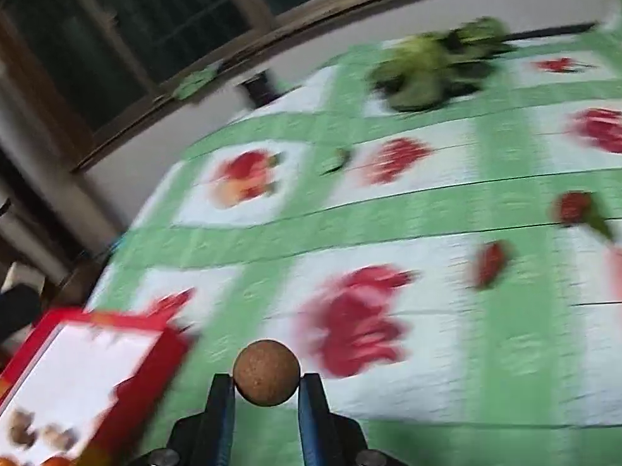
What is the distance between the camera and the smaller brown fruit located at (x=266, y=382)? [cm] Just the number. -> 11.8
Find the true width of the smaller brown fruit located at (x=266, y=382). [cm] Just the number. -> 2.1
